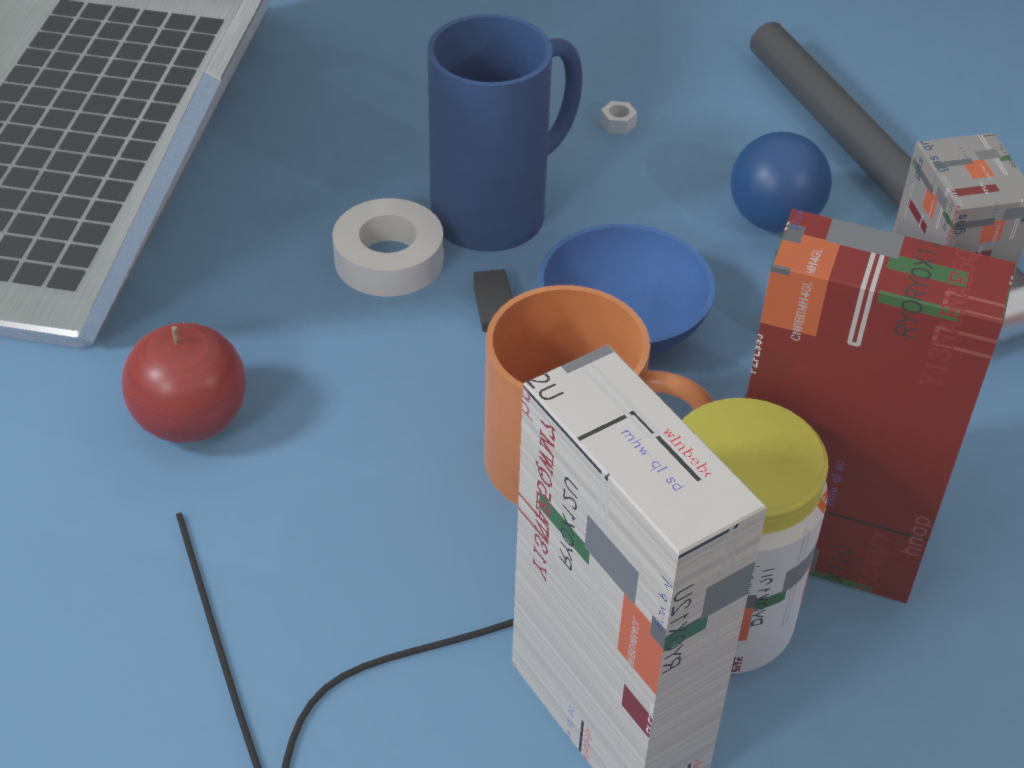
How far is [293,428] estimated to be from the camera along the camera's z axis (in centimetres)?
79.0

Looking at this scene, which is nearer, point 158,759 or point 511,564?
point 158,759

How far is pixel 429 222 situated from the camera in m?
0.873

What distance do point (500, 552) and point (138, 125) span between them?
0.376 metres

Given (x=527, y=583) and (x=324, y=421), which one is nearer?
(x=527, y=583)

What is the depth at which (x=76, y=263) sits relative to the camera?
85.3 centimetres

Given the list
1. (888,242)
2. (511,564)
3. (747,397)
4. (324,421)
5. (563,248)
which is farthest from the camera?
(563,248)

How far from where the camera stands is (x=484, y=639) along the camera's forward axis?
27.76 inches

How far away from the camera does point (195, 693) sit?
682mm

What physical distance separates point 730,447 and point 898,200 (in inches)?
12.91

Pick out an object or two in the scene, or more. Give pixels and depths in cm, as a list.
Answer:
- nut [618, 117]: 95.9 cm

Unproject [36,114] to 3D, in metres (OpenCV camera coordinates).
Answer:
(-0.285, -0.162, 0.943)

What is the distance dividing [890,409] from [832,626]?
0.122 m

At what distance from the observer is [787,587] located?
653 mm

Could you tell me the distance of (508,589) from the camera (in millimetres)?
724

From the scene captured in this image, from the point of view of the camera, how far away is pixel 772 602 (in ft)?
2.149

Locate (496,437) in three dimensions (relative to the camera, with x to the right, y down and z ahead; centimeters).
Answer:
(-0.7, 2.5, 74.1)

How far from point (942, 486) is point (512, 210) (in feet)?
1.007
